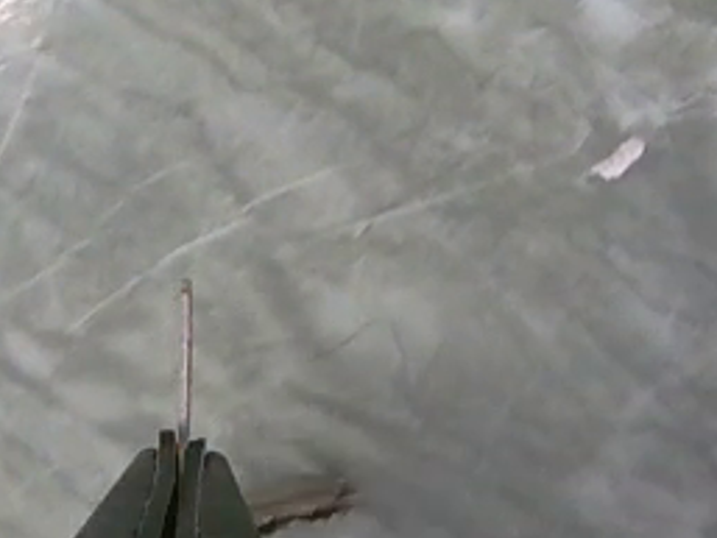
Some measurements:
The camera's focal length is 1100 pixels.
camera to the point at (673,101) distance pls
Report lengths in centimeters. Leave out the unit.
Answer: 15.6
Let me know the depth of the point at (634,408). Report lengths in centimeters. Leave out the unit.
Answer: 16.9
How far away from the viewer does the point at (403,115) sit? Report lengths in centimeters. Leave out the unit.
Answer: 15.9
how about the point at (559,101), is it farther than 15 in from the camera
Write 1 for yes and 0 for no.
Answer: 0
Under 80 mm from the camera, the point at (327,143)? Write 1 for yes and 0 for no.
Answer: 0
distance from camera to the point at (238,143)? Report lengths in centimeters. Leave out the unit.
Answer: 16.2
